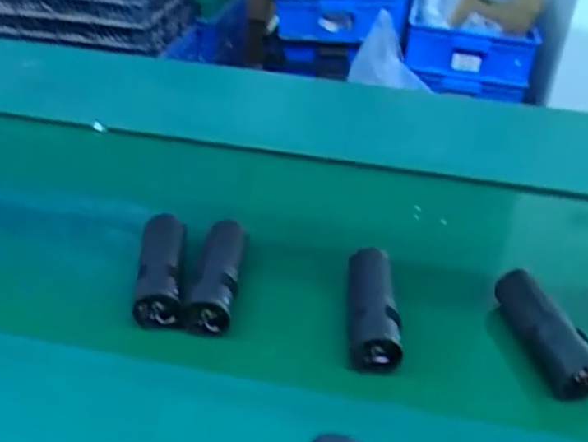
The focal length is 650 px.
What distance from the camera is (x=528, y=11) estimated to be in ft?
7.534

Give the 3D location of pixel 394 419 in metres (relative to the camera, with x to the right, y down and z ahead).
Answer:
(0.105, 0.207, 0.679)

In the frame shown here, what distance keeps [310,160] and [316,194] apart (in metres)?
0.062

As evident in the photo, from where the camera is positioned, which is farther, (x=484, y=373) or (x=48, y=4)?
(x=48, y=4)

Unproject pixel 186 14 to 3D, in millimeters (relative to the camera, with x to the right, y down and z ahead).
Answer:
(-408, -781, 2483)

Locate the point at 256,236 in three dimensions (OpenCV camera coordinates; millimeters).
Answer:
(-50, 21, 892)

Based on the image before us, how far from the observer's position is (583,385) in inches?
27.42

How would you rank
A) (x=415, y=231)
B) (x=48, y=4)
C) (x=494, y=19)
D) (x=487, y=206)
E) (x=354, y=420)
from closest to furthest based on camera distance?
(x=354, y=420)
(x=415, y=231)
(x=487, y=206)
(x=48, y=4)
(x=494, y=19)

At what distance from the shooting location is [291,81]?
1.240 meters

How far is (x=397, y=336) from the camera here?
2.327 ft

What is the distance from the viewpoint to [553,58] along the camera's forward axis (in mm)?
2284

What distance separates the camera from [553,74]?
2.304m

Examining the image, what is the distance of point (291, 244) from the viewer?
2.934 ft

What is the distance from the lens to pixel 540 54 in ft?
7.707

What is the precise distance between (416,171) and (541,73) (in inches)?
55.00

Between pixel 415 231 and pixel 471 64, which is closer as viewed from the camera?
pixel 415 231

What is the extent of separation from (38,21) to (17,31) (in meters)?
0.102

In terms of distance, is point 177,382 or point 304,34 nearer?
point 177,382

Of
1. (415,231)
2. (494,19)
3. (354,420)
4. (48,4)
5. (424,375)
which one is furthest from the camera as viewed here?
(494,19)

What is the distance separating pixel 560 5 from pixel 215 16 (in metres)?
1.272

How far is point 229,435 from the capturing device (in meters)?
0.659

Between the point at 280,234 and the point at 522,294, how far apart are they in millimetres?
319

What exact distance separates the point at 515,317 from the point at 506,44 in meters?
1.782
